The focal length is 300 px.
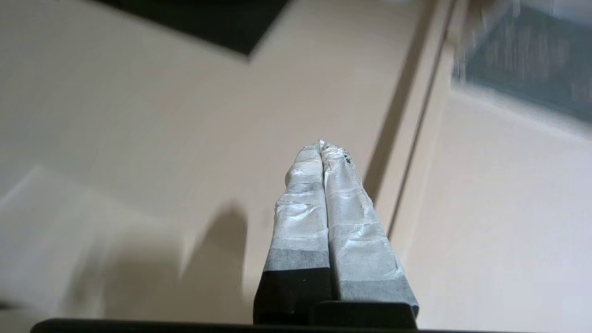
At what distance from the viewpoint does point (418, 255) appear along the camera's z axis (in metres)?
0.240

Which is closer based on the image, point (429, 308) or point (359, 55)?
point (429, 308)

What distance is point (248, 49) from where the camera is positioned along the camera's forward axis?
1.081 ft

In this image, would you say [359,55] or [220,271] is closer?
[220,271]

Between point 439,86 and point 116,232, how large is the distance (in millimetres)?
338

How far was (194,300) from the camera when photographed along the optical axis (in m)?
0.211

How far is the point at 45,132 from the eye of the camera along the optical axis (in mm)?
256

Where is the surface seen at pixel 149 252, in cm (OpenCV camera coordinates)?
(-11.1, 6.4, 22.3)

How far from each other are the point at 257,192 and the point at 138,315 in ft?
0.404

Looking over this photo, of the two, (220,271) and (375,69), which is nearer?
(220,271)

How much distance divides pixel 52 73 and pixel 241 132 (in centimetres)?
19.4

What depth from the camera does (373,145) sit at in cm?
28.2

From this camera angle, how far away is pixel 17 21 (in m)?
0.311

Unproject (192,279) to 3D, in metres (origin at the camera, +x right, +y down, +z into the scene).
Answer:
(-0.077, 0.083, 0.218)

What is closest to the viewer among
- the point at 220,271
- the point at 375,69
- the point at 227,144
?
the point at 220,271

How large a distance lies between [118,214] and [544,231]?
0.364 metres

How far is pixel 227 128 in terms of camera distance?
0.280 m

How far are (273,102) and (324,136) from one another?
6.3 centimetres

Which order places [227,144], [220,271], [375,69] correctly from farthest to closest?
1. [375,69]
2. [227,144]
3. [220,271]

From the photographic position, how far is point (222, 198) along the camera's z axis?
0.249m

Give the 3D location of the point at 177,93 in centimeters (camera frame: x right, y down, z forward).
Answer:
(-11.8, -7.3, 29.4)

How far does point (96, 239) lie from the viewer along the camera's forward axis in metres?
0.223

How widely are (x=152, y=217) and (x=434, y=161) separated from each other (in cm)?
25.5
